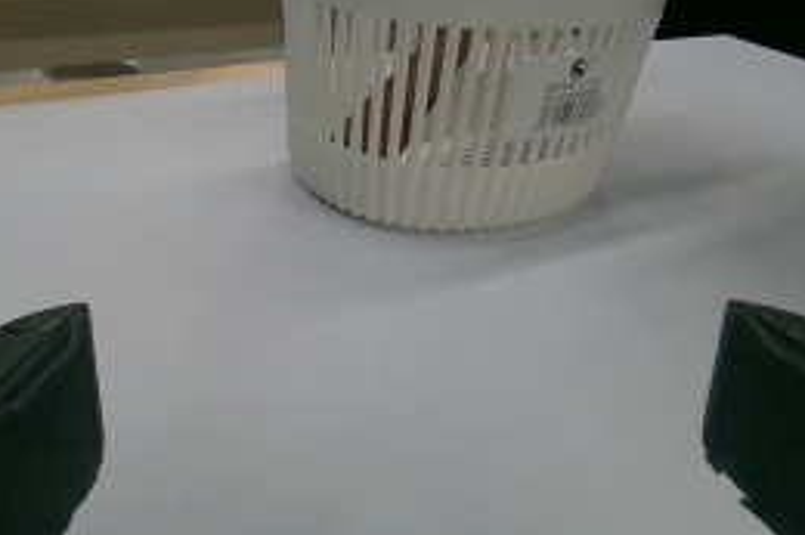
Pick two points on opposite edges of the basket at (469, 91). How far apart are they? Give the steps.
Actual size: about 13.9 cm
Edge pixels: (286, 75), (639, 75)
Size in pixels = 639 - 286 = 353 px
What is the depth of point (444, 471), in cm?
17.5
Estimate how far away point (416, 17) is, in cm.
22.3
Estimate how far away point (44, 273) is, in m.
0.239
